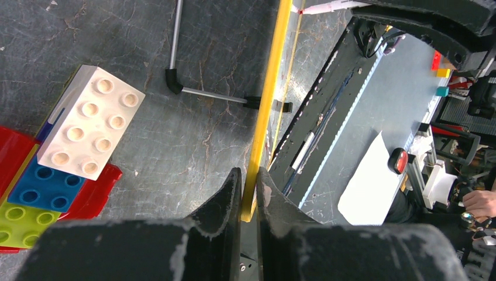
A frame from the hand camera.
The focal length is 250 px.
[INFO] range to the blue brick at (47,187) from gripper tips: 0.127 metres
